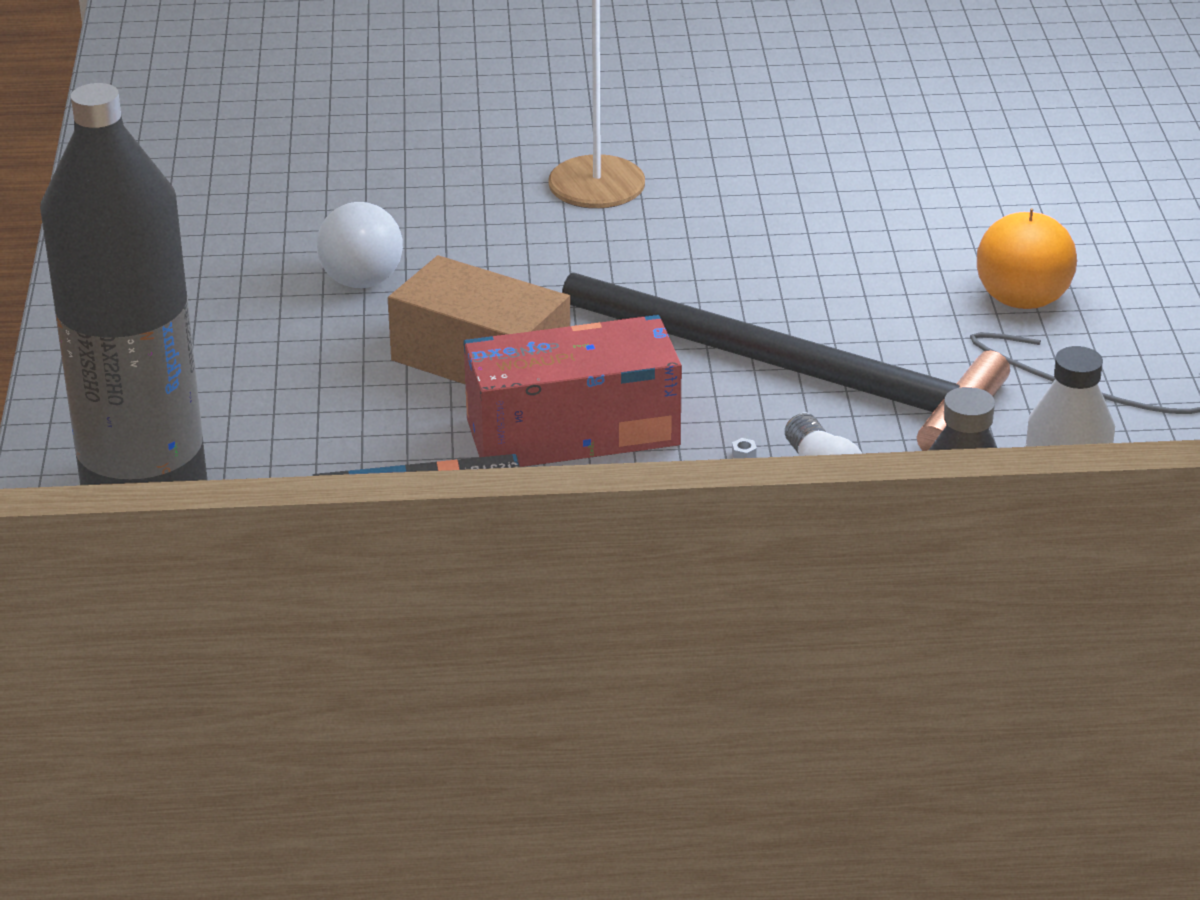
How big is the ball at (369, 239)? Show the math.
Physical size ≈ 6.5 cm
Edge pixels: (321, 264), (397, 226)
Size in the image = √((397 − 321)² + (264 − 226)²) = 85 px
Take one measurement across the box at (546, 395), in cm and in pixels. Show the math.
Physical size ≈ 15.4 cm
Edge pixels: (466, 406), (681, 379)
Size in the image = √((681 − 466)² + (406 − 379)²) = 217 px
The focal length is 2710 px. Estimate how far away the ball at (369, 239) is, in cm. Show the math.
Distance = focal length × physical size ÷ size in the image = 2710 × 6.5 ÷ 85 = 207.2 cm
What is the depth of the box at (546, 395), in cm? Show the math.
Distance = focal length × physical size ÷ size in the image = 2710 × 15.4 ÷ 217 = 192.3 cm
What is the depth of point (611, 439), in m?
1.928
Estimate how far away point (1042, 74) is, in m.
2.405
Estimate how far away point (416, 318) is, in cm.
200.0
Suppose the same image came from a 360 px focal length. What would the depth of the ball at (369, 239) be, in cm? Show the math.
Distance = focal length × physical size ÷ size in the image = 360 × 6.5 ÷ 85 = 27.5 cm
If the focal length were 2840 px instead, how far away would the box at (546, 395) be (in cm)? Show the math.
Distance = focal length × physical size ÷ size in the image = 2840 × 15.4 ÷ 217 = 201.5 cm
